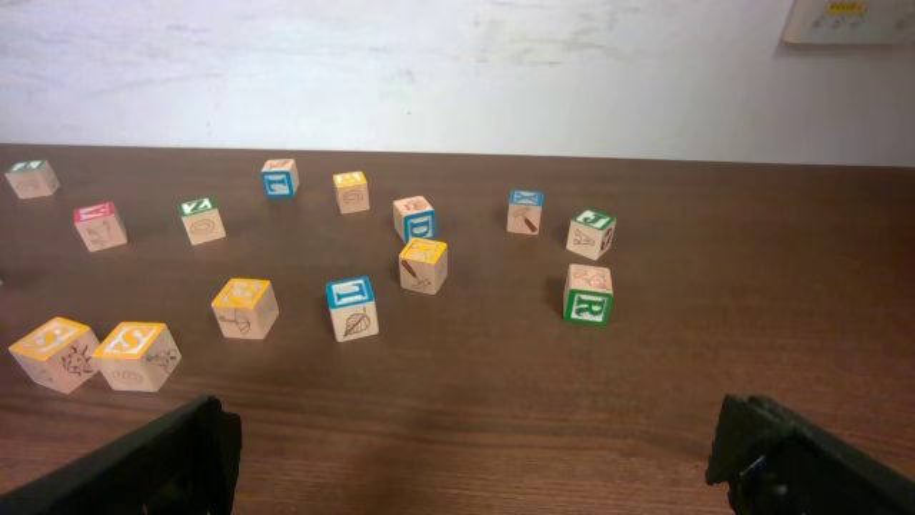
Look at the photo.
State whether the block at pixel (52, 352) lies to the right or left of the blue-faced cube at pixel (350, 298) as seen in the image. Left
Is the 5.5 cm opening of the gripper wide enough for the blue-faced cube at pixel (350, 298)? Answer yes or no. Yes
